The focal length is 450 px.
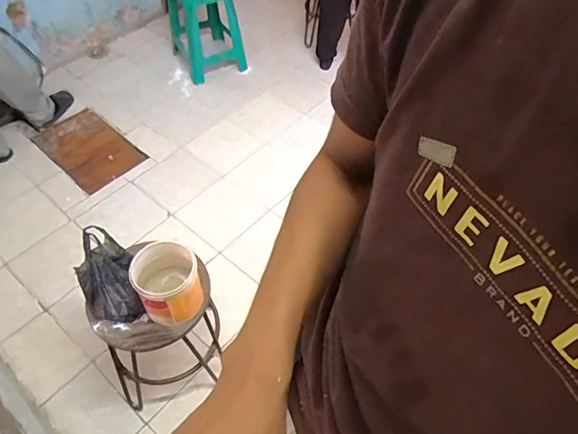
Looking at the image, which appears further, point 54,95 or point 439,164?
point 54,95

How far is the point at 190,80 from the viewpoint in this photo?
2.60m

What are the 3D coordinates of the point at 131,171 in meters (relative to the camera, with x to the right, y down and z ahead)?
(-0.725, -0.210, 2.064)

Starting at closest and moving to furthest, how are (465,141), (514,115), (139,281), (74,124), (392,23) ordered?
(514,115), (465,141), (392,23), (139,281), (74,124)

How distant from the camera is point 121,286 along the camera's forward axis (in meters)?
1.17

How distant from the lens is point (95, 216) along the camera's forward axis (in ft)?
6.42

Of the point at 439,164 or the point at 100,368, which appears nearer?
the point at 439,164

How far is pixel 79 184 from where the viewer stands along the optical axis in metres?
2.07

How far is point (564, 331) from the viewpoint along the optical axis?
21.3 centimetres

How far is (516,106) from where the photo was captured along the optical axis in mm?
207

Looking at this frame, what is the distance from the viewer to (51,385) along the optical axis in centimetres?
146.8

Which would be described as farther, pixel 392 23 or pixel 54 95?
pixel 54 95

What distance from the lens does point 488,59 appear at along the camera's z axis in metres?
0.21

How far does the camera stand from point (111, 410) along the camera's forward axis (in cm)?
152.3

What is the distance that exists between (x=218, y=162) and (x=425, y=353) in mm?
1905

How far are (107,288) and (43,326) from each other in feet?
2.25

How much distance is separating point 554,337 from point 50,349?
169.8cm

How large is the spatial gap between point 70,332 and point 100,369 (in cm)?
22.2

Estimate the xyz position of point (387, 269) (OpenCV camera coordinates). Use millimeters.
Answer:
(72, 38, 327)

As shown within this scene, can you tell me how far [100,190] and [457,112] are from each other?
2024 mm

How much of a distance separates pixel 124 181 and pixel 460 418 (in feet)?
6.51

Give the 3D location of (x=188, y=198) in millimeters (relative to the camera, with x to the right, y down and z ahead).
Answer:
(-453, -81, 2015)

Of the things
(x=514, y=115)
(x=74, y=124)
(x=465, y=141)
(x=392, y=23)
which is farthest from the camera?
(x=74, y=124)
